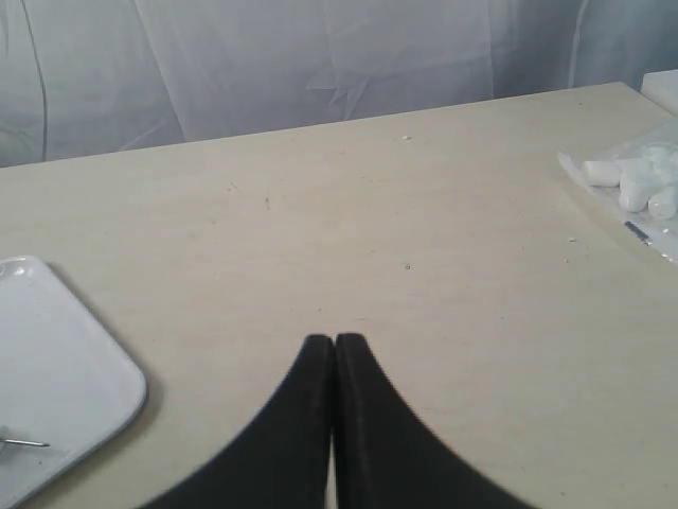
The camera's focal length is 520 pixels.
The camera is separated from point (x=390, y=453) by 3 inches.
The camera is separated from point (x=668, y=157) by 18 inches.
The camera is separated from point (x=601, y=178) by 18 inches.
The camera is separated from point (x=561, y=471) by 10 inches.
The camera is separated from point (x=605, y=62) by 29 inches.
The camera is separated from point (x=87, y=67) by 29 inches.
